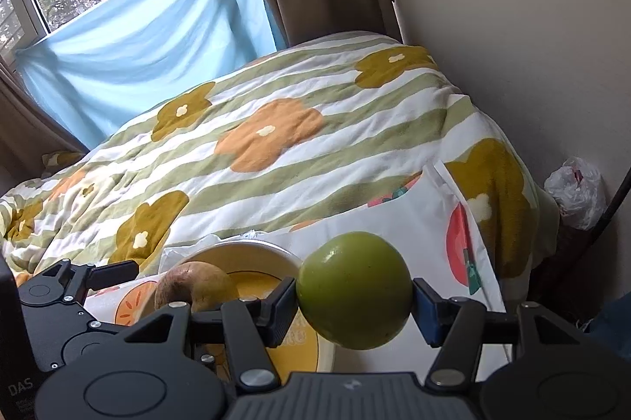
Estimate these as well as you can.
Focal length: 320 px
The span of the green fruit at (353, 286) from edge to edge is 4.6 cm.
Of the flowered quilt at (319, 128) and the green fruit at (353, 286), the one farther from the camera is the flowered quilt.
